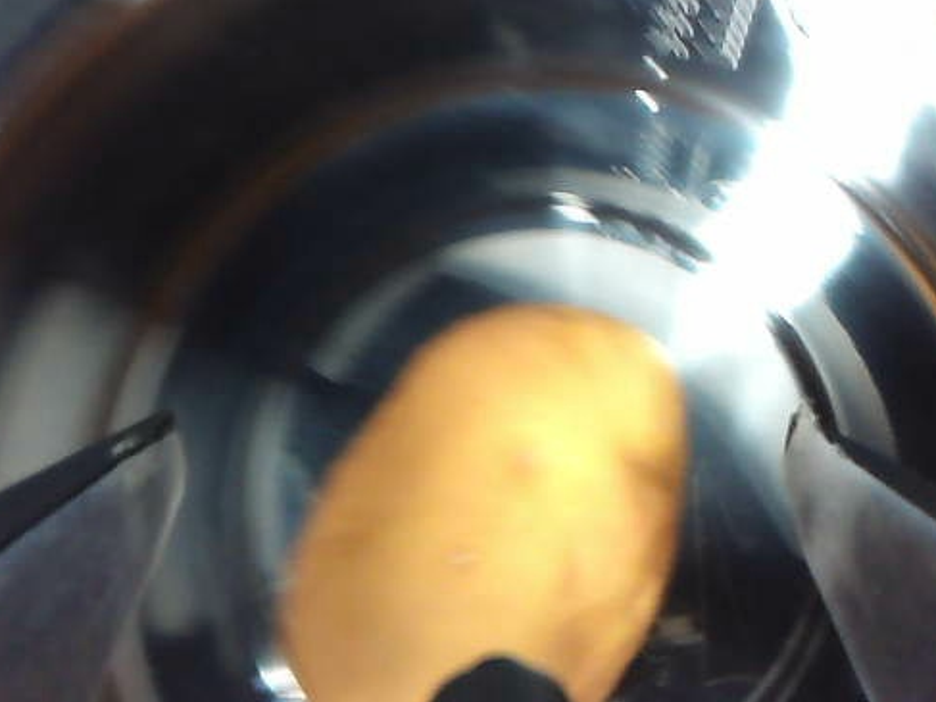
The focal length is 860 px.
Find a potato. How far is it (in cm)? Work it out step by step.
Pixel: (489, 520)
Edges: (308, 519), (679, 519)
Size in pixels = 679 − 308 = 371 px
Real size ≈ 6.0 cm
Distance from the camera = focal length × real size / size in pixels = 860 × 6.0 / 371 = 13.9 cm
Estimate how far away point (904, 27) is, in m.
0.132
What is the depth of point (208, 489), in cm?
17.6
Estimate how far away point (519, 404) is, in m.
0.136
